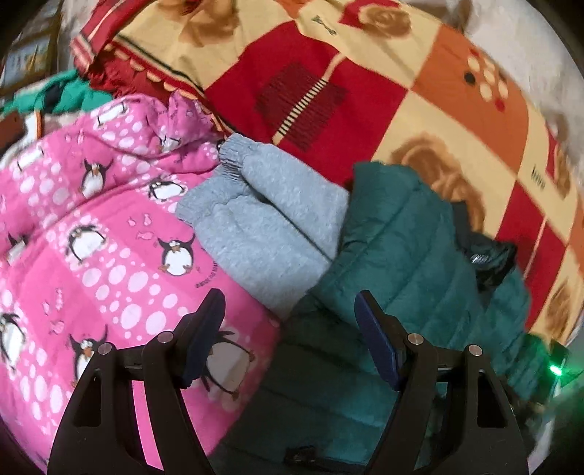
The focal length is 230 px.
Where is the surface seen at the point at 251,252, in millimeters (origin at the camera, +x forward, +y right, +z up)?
(210, -35, -13)

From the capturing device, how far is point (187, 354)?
65mm

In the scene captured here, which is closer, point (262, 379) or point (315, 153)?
point (262, 379)

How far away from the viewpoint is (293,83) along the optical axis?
11.17 inches

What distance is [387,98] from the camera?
0.916 ft

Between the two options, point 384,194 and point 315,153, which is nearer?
point 384,194

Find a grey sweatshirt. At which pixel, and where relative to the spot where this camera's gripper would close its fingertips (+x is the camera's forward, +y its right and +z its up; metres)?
[266, 223], offset (0.115, -0.025, 0.053)

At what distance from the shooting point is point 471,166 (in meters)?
0.260

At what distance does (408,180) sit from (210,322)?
9.87 inches

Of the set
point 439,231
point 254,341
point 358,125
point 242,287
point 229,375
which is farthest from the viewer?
point 358,125

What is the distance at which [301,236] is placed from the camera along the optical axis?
25.8 cm

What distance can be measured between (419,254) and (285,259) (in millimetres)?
135

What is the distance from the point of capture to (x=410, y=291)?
0.600 feet

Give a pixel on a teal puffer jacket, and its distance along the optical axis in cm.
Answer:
(412, 237), 19.9 cm

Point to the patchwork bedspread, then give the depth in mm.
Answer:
[419,91], 262 mm

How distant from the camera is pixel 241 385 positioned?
14.1cm

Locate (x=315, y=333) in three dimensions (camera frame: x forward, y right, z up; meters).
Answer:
(0.171, 0.021, -0.077)

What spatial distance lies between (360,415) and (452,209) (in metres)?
0.285

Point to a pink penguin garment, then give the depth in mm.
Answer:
(109, 226), 185 mm

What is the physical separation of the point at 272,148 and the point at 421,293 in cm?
23.8

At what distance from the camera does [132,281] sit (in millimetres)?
162
